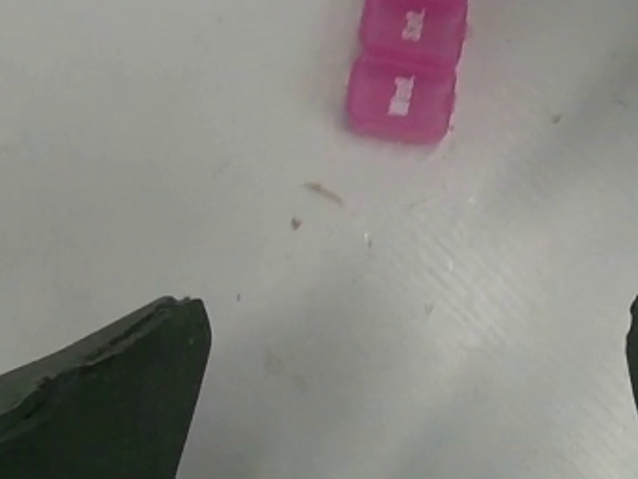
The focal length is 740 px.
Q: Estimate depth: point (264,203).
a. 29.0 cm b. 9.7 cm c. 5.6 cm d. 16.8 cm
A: a
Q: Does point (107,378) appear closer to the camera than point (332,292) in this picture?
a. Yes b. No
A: a
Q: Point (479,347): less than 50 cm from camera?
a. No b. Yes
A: b
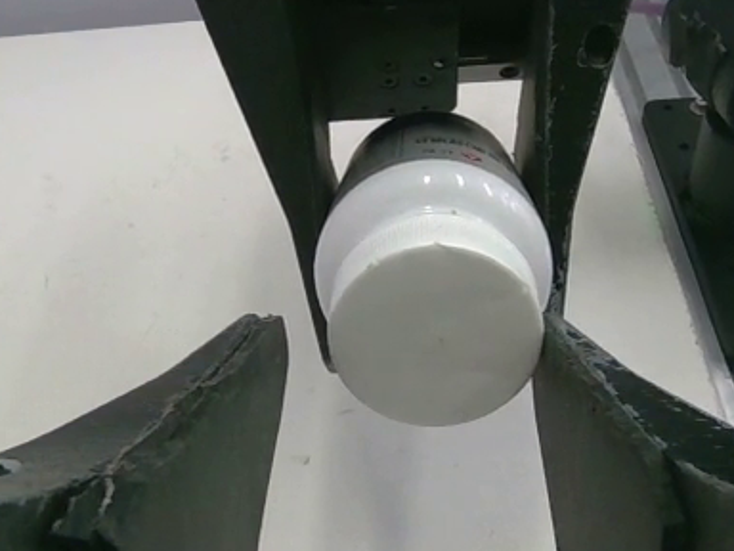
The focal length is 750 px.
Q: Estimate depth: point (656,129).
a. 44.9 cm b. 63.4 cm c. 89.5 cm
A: a
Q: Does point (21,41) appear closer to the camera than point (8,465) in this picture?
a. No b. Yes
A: a
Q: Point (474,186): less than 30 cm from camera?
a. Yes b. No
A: a
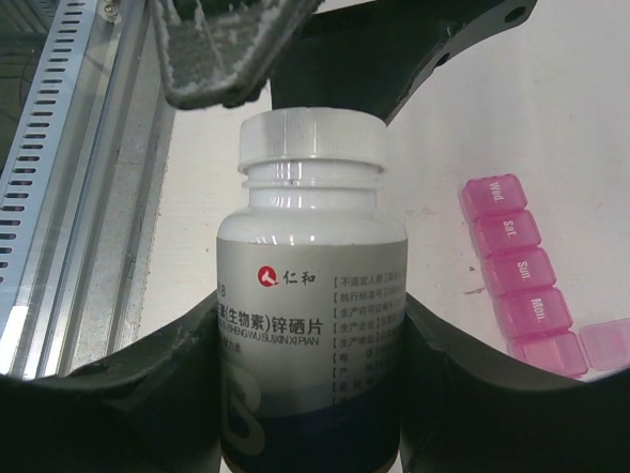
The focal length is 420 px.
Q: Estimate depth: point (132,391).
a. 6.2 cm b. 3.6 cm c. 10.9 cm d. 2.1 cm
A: a
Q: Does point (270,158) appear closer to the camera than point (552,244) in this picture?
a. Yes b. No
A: a
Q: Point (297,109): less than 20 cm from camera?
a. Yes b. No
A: a
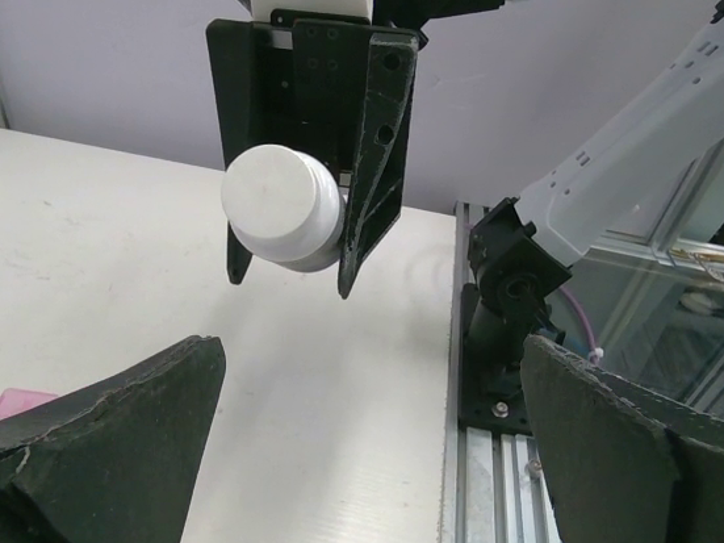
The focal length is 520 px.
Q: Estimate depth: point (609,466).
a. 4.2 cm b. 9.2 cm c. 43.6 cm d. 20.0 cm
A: b
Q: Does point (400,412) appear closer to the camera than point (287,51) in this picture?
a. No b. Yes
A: a
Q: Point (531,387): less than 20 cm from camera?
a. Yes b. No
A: a
